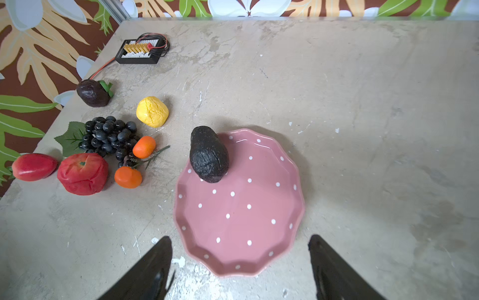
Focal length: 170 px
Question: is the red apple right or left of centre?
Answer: left

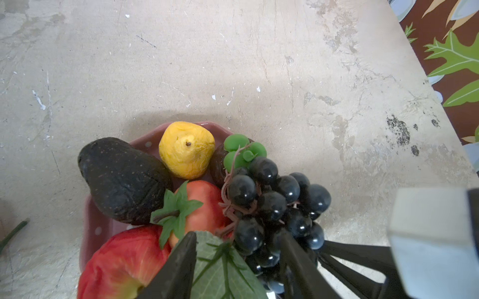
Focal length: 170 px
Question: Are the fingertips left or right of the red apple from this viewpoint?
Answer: right

